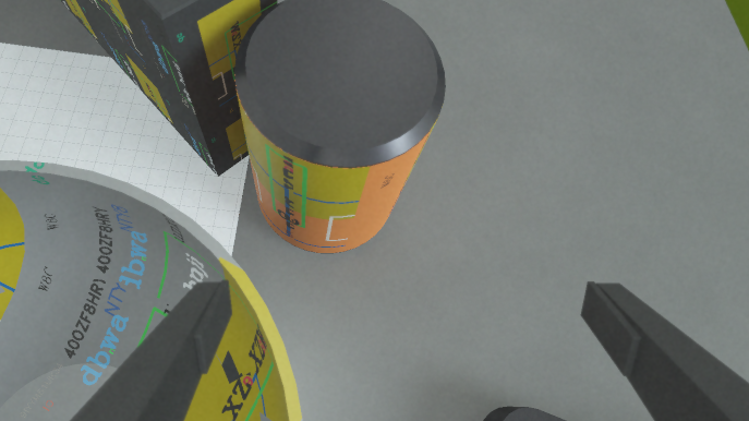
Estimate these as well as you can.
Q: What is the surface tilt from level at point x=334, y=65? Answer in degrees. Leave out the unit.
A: 0
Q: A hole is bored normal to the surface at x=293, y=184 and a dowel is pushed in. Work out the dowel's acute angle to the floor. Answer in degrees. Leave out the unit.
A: 0
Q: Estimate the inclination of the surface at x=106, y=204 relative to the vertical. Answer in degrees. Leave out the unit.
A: 7
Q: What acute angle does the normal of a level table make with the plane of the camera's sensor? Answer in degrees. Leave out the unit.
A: 67
